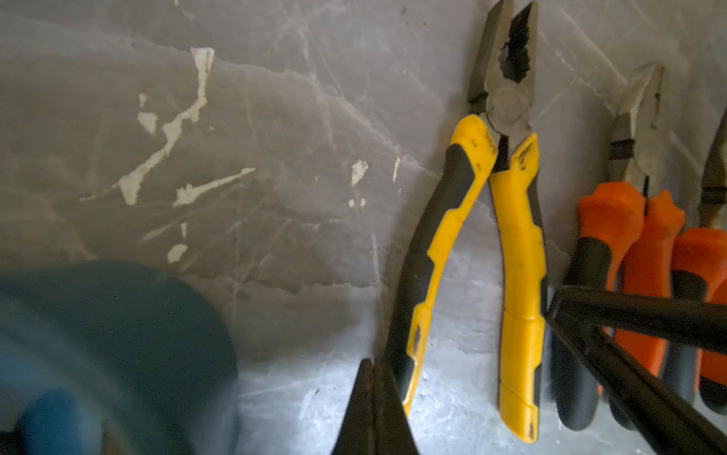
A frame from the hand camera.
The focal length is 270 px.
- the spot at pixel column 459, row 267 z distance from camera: 4.7 in
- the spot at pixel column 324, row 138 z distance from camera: 4.2 in
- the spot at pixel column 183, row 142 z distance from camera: 3.9 in
